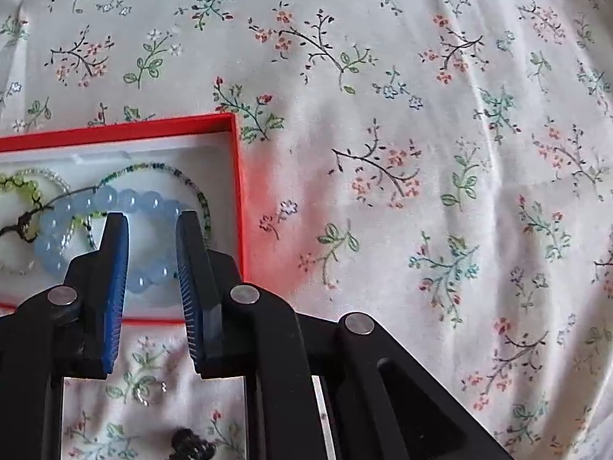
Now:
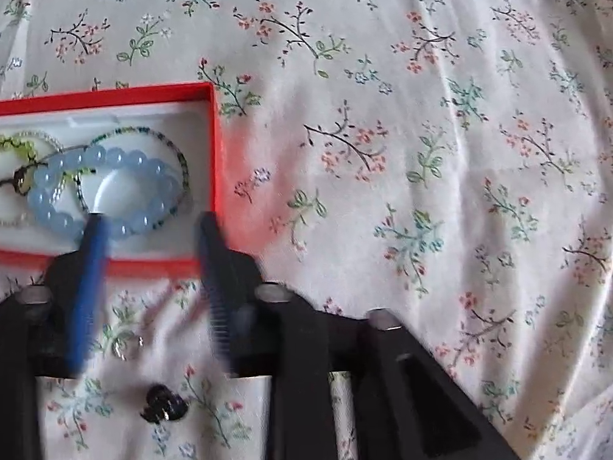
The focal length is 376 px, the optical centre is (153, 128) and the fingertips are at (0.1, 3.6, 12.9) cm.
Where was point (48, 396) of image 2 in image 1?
[69, 443]
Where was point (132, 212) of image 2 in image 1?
[150, 262]
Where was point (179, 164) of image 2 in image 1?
[199, 204]
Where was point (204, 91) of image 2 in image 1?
[224, 122]
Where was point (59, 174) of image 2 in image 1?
[67, 219]
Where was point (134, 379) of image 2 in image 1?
[157, 423]
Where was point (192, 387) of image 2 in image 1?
[219, 431]
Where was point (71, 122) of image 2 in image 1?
[77, 159]
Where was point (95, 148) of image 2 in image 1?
[106, 190]
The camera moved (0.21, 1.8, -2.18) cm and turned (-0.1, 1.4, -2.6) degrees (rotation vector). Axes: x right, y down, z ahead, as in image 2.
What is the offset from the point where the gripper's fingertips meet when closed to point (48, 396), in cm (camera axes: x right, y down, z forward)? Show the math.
Match in image 1: (69, 443)
Lens distortion: too large to triangulate
Estimated depth ≈ 17.9 cm
Right of the camera ≈ -6.4 cm
Down from the camera ≈ 16.2 cm
From the fingertips = (right, down, depth) - fingertips = (-6.4, 16.2, 17.9) - (0.1, 3.6, 12.9) = (-6.5, 12.6, 5.0) cm
Would the fingertips close on that exact spot? no
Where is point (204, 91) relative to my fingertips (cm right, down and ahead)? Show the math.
Match in image 1: (224, 122)
Lens distortion: small
Corrected for the turn = (224, 122) rotated by (0.1, -1.4, 2.6) degrees = (215, 124)
Disparity in y = 124 - 91 = 33 px
Pixels from centre = 124 - 128 = -4 px
Depth = (focal length × move down - pixels from centre × move ahead) / disparity = (376 × 1.8 - (-4) × (-2.18)) / 33 = (676.8 - 8.72) / 33 = 668.08 / 33 = 20.2 cm
Right of the camera = (x - centre x) × depth / focal length = (204 - 153) × 20.2 / 376 = 2.7 cm
Down from the camera = (y - centre y) × depth / focal length = (91 - 128) × 20.2 / 376 = -2.0 cm
From the fingertips = (right, down, depth) - fingertips = (2.7, -2.0, 20.2) - (0.1, 3.6, 12.9) = (2.6, -5.6, 7.3) cm
Would the fingertips close on that exact spot? no
